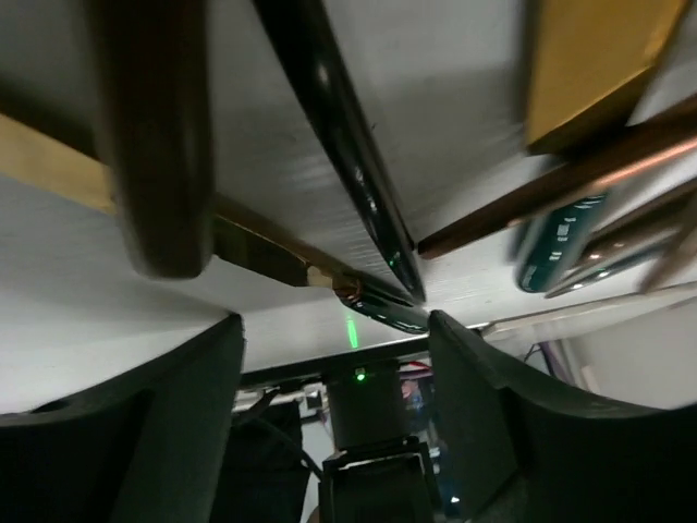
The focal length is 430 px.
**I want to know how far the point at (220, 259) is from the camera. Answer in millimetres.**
99 millimetres

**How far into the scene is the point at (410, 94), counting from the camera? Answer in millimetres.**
55 millimetres

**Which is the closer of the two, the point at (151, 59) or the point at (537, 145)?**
the point at (151, 59)

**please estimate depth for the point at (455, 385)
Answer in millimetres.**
106 millimetres

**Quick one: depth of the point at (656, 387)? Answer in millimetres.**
534 millimetres

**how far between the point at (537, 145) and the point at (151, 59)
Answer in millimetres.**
55 millimetres

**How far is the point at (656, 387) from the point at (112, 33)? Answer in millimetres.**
664 millimetres

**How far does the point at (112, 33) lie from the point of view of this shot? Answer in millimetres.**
37 millimetres

